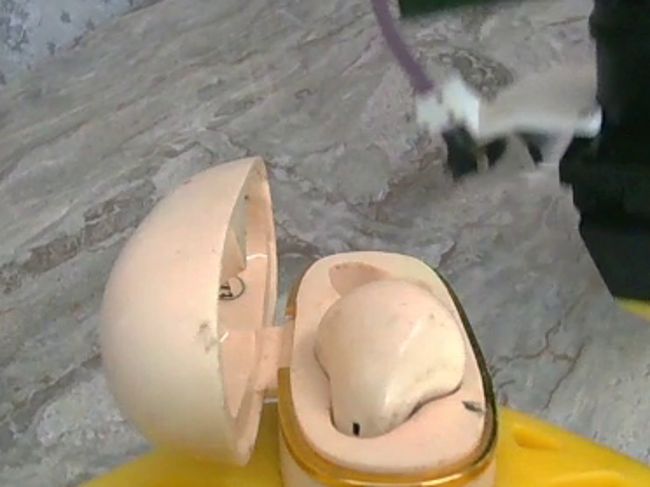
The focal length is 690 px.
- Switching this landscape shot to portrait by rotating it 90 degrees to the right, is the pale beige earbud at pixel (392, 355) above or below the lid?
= below
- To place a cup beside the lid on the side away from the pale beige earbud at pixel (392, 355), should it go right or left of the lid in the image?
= left
